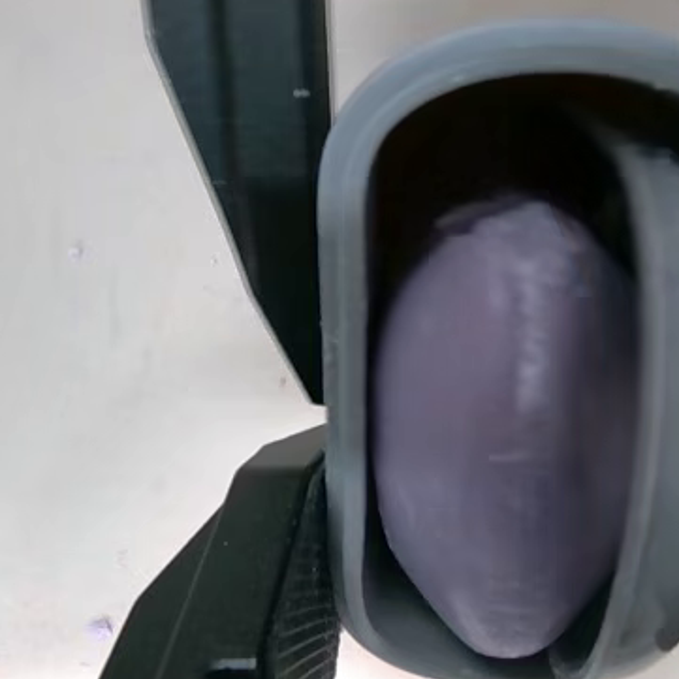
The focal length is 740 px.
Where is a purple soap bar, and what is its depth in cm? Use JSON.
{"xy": [501, 405], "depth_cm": 5.8}
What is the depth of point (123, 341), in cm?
13.1
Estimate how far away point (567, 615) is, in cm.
6.7
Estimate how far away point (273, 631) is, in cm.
6.0
